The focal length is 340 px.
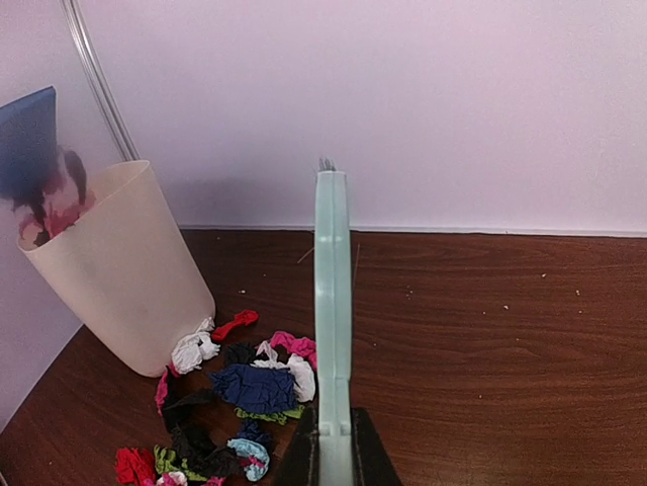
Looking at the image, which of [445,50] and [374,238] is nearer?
[445,50]

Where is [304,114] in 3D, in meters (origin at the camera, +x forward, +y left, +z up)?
(0.557, 0.040, 0.213)

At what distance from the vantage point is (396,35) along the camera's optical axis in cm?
42.7

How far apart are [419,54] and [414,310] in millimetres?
363

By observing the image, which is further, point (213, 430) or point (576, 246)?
point (576, 246)

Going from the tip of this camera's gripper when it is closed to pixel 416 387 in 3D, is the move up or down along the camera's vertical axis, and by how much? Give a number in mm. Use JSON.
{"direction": "down", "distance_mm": 111}

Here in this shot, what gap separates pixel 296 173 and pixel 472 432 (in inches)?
20.29

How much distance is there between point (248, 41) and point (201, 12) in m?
0.113

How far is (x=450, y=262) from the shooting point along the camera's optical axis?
1.656 feet

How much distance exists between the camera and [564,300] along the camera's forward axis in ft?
1.259

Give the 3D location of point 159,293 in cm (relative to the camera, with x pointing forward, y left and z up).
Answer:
(41.3, 22.3, -6.9)

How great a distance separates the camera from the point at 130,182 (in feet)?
1.171

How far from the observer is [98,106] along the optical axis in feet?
2.177

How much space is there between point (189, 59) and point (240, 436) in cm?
62.9

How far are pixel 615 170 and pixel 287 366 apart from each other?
572 millimetres

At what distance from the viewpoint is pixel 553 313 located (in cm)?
37.5

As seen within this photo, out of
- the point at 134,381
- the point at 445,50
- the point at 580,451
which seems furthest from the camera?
the point at 134,381

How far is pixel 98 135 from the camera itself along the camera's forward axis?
26.64 inches

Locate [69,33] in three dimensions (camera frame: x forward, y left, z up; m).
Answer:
(0.540, 0.608, 0.484)

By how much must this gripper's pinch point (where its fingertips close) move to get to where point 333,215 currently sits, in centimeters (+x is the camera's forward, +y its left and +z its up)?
(0.7, 0.0, 6.2)

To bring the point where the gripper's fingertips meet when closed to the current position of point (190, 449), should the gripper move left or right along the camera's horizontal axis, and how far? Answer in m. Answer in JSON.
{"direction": "left", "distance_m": 0.156}

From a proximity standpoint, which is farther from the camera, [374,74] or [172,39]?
[172,39]

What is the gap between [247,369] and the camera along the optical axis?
1.299ft

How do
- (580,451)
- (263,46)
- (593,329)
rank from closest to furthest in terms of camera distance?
(580,451) < (593,329) < (263,46)

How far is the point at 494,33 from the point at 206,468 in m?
0.639

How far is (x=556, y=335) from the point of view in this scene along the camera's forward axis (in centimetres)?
34.9

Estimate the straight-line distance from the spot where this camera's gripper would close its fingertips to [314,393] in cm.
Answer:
31.3
